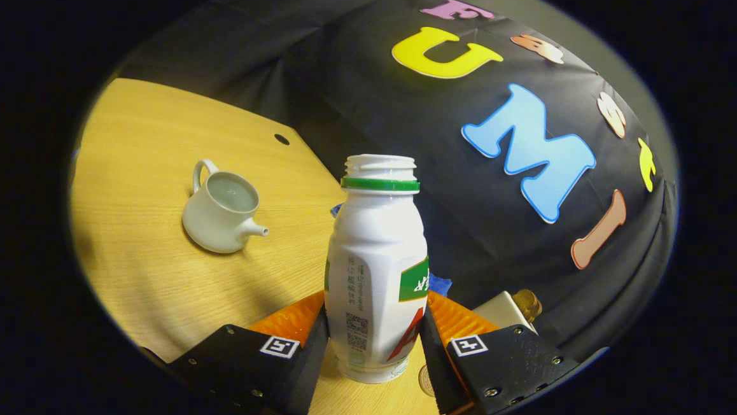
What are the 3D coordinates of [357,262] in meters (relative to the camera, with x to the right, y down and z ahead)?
(-0.005, 0.027, 0.083)

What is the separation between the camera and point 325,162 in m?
0.608

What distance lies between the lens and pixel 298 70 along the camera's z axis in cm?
57.8

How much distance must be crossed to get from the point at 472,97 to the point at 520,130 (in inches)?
6.37

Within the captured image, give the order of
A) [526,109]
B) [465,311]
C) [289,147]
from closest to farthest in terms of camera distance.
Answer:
[465,311] → [526,109] → [289,147]

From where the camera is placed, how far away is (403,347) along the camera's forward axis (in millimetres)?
97

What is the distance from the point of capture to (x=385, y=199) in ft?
0.285

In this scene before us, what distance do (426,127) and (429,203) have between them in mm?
225

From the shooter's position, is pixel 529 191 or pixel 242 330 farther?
pixel 529 191

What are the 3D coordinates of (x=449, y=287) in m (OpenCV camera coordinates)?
(0.200, 0.228, 0.443)

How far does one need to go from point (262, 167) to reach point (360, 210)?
42.0cm

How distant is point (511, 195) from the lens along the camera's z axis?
407 millimetres

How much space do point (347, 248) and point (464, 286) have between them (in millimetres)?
525

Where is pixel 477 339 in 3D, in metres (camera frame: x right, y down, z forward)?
(0.048, 0.068, 0.062)

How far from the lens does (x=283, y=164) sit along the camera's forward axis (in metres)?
0.487

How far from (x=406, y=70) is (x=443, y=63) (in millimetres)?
119

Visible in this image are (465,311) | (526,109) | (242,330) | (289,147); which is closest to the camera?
(242,330)

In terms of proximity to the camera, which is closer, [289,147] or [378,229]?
[378,229]

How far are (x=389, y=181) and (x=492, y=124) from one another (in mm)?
495

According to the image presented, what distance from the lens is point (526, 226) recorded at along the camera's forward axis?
0.398m

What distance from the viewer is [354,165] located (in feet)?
0.295

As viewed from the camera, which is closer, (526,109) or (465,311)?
(465,311)

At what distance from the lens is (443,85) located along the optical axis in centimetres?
43.8
